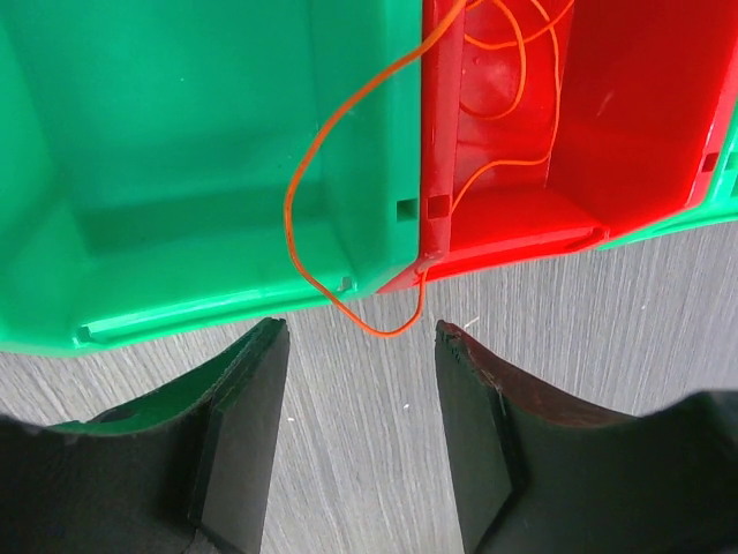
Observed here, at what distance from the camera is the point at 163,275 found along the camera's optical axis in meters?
0.170

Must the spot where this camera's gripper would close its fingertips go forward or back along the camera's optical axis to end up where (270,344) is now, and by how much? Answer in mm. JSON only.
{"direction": "back", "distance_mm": 24}

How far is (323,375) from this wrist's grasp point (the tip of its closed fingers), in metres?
0.109

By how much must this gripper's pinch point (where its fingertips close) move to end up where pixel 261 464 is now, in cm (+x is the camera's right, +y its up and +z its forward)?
(-2.5, -2.9, -3.4)

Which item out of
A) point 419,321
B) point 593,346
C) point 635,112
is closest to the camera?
point 635,112

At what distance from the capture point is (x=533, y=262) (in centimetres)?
26.6

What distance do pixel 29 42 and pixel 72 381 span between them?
13.8 cm

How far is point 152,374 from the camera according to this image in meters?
0.215

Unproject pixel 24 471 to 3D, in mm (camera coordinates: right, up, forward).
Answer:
(-31, -17, 40)

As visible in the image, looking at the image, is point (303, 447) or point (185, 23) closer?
point (185, 23)

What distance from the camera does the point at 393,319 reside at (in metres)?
0.249

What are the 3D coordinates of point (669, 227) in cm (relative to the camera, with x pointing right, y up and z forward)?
(15.5, 2.7, 23.2)

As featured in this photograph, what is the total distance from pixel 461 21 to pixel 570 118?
12.6 cm

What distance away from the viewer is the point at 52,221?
0.504 ft

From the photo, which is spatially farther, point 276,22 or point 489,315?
point 489,315

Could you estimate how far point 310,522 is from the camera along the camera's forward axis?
301mm

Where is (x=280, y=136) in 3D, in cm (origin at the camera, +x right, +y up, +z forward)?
(-3.6, 5.8, 18.5)

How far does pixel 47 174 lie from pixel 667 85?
0.226 m

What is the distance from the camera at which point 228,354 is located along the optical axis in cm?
11.3

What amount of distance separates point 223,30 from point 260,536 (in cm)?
16.4

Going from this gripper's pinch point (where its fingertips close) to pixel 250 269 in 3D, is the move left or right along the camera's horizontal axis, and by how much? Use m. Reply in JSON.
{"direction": "left", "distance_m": 0.042}

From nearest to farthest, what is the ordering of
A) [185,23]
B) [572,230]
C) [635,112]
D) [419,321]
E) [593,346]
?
[185,23], [635,112], [572,230], [419,321], [593,346]

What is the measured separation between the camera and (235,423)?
3.65 inches

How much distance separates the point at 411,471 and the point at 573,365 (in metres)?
0.138

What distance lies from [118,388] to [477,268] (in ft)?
0.579

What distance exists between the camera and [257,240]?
0.620 ft

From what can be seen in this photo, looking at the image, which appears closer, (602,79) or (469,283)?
(602,79)
